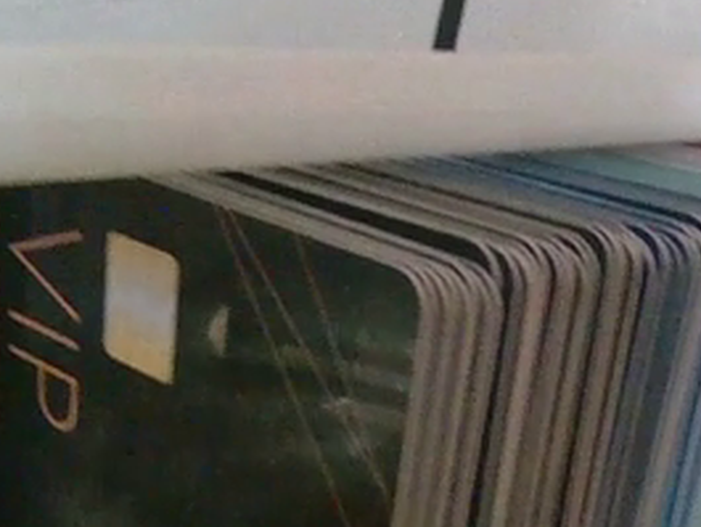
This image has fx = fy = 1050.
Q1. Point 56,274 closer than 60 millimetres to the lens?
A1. no

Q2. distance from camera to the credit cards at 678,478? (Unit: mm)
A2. Around 93 millimetres.

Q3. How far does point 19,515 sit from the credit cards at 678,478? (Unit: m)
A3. They're about 0.061 metres apart.

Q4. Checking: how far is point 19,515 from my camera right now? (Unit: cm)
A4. The camera is 10.0 centimetres from point 19,515.

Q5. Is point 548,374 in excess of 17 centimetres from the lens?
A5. no

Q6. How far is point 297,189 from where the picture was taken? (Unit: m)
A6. Roughly 0.084 metres from the viewpoint.

